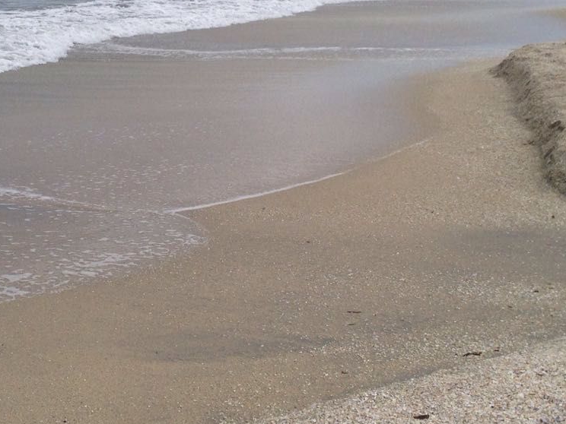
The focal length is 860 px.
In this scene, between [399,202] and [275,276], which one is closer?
[275,276]

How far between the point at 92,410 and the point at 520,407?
5.52 feet

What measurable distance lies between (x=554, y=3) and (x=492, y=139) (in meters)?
15.6

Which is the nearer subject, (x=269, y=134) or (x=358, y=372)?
(x=358, y=372)

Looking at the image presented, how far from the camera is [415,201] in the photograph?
6.32 meters

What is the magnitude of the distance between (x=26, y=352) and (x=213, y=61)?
8.39 meters

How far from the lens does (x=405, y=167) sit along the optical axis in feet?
23.7

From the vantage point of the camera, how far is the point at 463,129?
853 cm

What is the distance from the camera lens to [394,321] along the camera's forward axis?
4432 mm

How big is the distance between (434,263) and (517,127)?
3.71m

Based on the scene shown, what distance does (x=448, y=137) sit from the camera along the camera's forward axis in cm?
825

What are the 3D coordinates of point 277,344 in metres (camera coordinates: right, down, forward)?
(-0.03, 0.63, 4.14)

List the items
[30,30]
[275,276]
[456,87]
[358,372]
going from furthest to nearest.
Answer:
[30,30] > [456,87] > [275,276] > [358,372]

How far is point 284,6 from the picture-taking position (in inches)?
746

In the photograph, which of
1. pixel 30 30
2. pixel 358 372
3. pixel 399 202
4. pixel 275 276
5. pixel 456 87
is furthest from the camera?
pixel 30 30

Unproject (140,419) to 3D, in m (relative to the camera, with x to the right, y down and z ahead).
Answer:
(-0.58, 0.83, 3.45)

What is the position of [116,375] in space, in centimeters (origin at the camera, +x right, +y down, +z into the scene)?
(-74, 72, 377)

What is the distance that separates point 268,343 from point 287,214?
6.27 ft

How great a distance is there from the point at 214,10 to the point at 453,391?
49.3ft

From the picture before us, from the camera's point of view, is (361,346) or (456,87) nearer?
(361,346)

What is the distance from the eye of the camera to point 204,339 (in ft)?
13.6

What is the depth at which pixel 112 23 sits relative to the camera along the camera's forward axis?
1475 centimetres

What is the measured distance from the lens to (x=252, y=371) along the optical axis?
387 cm
